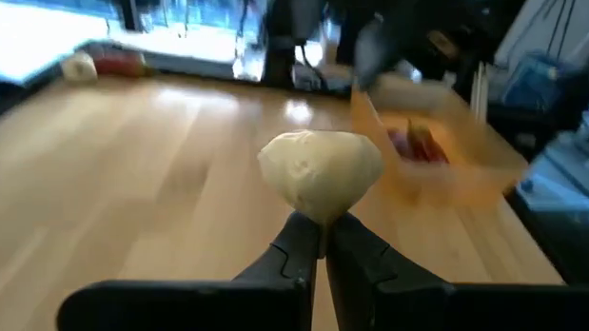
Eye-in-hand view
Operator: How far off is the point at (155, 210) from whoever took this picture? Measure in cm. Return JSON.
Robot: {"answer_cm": 33.4}
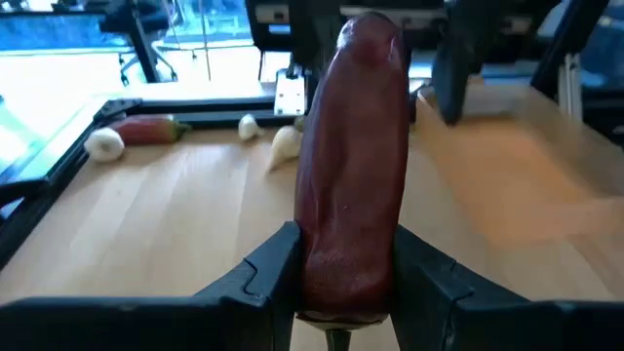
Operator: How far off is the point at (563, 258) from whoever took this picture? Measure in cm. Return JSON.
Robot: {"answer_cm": 33.4}
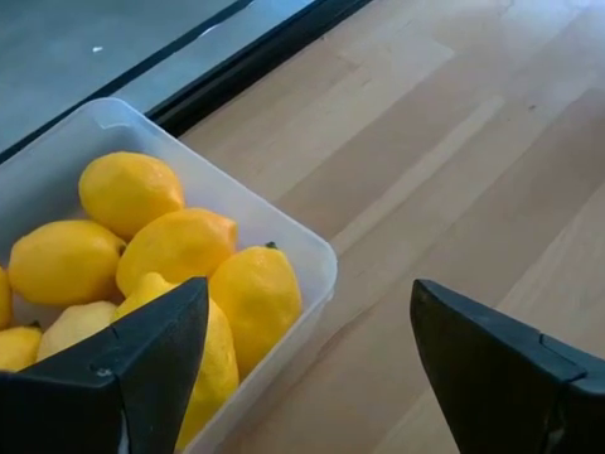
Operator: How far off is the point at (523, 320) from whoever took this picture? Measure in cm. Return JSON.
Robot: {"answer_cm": 23.0}
